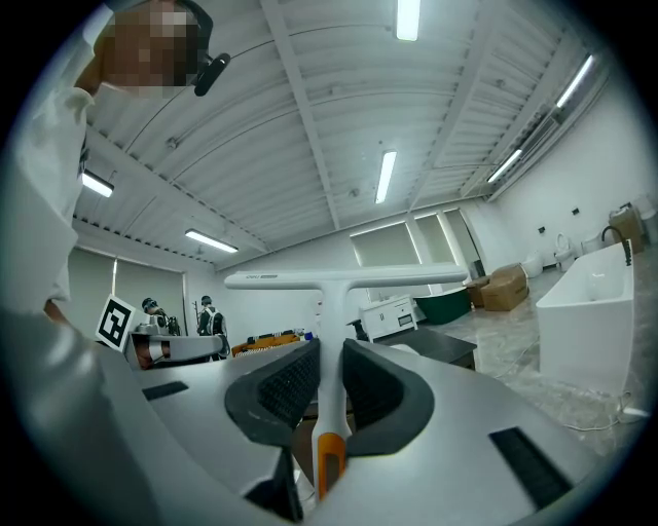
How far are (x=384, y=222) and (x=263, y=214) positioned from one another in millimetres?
2912

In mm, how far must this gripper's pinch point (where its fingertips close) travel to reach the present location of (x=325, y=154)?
2324

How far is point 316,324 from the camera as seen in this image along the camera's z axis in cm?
331.7

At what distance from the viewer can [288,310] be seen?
3.664 m

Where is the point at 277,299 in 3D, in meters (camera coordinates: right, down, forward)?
(-1.398, 0.922, 3.753)

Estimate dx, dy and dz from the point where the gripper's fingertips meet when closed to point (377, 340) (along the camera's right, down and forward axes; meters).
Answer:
(0.985, 1.608, 2.945)

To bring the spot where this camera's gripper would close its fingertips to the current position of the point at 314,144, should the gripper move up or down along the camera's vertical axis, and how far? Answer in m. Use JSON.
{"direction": "up", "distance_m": 1.375}

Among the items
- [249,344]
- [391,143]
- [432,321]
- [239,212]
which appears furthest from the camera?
[249,344]

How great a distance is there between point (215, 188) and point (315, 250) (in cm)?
260.3

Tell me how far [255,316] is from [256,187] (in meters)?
3.173

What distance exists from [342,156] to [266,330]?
13.372 ft

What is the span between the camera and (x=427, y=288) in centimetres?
344.8

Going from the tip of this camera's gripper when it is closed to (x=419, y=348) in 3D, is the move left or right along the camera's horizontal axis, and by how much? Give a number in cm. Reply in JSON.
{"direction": "right", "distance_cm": 44.1}

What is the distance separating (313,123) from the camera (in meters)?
1.231

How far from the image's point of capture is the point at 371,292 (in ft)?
11.676

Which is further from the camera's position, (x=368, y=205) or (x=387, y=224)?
(x=387, y=224)

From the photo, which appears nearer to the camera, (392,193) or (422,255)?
(392,193)

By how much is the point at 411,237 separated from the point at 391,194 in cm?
129.1

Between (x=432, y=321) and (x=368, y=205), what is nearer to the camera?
(x=432, y=321)

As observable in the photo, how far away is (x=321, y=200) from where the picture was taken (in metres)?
2.812

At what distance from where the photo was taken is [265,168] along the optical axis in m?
1.790

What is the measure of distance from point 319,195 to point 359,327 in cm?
232.8

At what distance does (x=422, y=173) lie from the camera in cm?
254.4

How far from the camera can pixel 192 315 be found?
2970mm

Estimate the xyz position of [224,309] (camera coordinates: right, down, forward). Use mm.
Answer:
(-3086, 1338, 3833)

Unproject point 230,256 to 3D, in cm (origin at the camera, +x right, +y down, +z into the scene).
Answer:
(-290.2, -19.8, 397.7)

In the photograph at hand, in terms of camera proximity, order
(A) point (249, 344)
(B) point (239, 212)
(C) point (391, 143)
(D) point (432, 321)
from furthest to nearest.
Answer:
(A) point (249, 344) > (D) point (432, 321) > (B) point (239, 212) > (C) point (391, 143)
